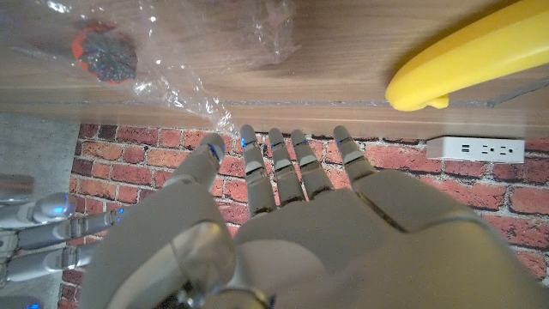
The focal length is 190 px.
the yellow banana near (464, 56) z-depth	12.1 cm
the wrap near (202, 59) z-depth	19.9 cm
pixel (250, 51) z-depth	17.7 cm
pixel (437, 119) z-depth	32.2 cm
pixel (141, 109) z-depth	44.3 cm
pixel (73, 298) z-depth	78.9 cm
